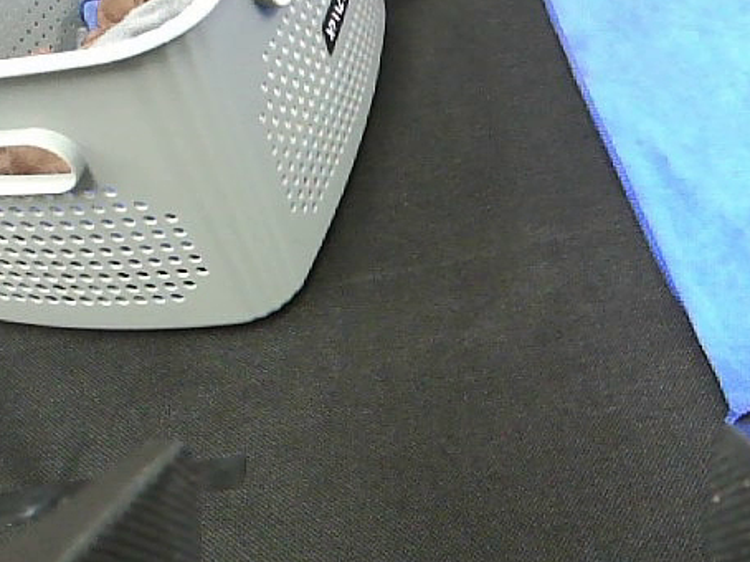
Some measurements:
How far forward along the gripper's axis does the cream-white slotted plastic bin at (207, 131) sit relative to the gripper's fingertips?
24.5 centimeters more.

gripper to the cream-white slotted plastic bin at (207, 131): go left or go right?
left

